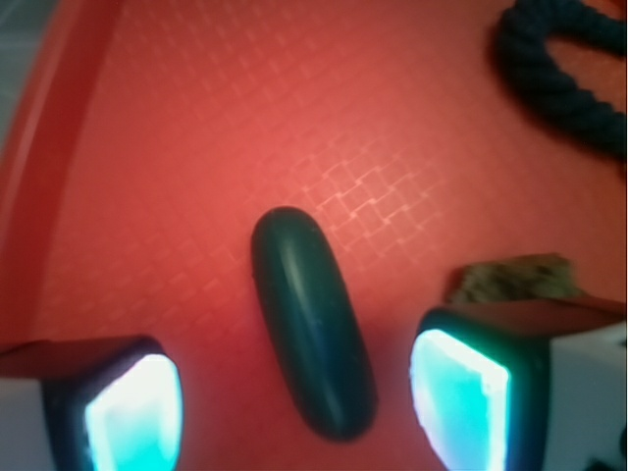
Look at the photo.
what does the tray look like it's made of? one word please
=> plastic
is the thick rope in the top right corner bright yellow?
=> no, the rope in the top right corner is dark, nearly black.
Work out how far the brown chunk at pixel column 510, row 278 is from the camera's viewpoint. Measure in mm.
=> 90 millimetres.
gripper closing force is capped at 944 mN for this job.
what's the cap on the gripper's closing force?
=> the closing force is capped at 944 mN.
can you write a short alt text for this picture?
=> a smooth, dark green, rounded object lies on a textured red tray between two glowing gripper fingers.
